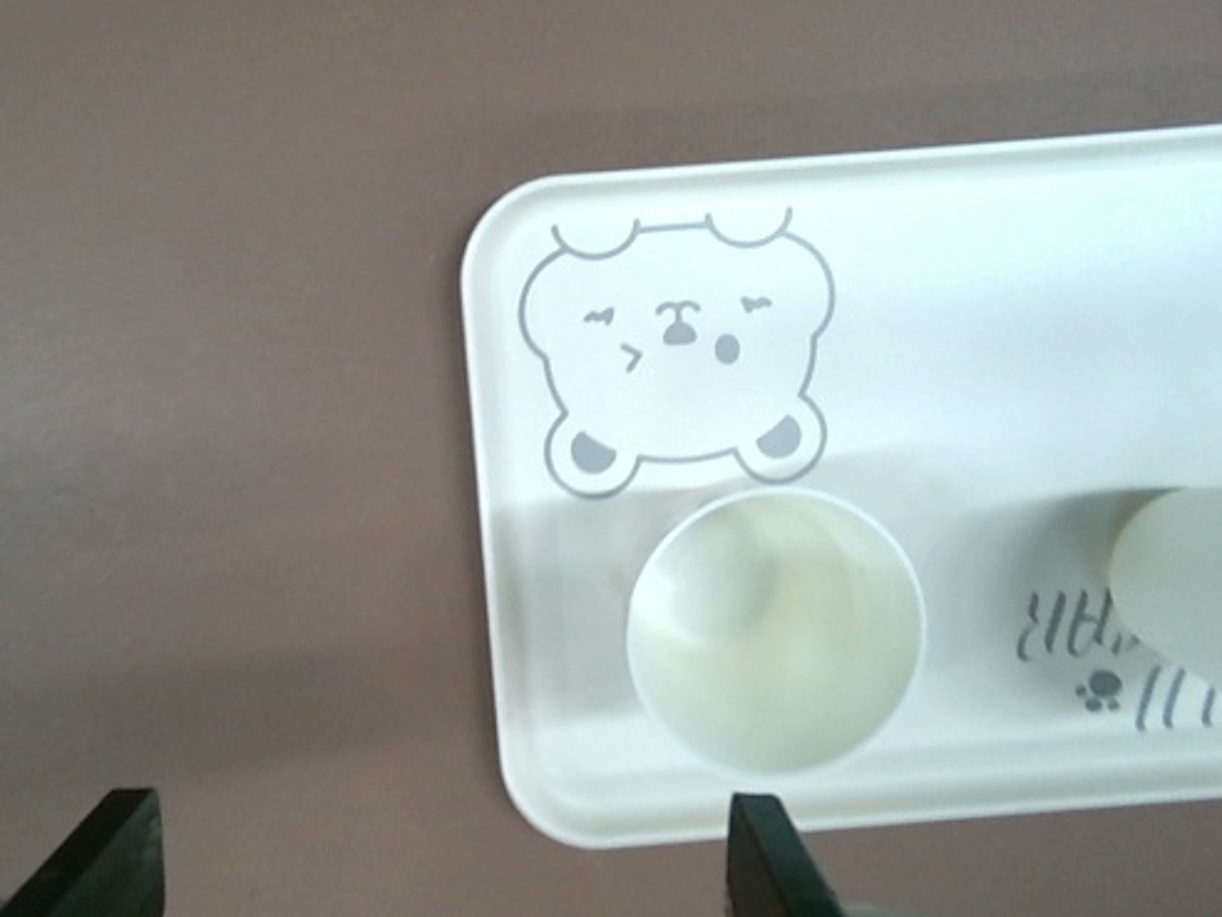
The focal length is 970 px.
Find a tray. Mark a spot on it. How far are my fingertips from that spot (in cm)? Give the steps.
Where the fingertips would meet: pixel (444, 844), depth ~ 16.4 cm
Tray: pixel (997, 344), depth ~ 31.8 cm
Forward = object depth - fingertip depth = 31.8 - 16.4 = 15.4 cm
Right of the fingertips ~ 17.4 cm
Down from the fingertips ~ -10.8 cm
Straight-line distance = sqrt(forward**2 + right**2 + down**2) = sqrt(15.4**2 + 17.4**2 + (-10.8)**2) = 25.6 cm
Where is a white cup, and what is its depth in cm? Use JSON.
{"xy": [776, 632], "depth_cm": 32.7}
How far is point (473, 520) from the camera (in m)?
0.325
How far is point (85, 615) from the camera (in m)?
0.329
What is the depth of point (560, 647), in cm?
32.7
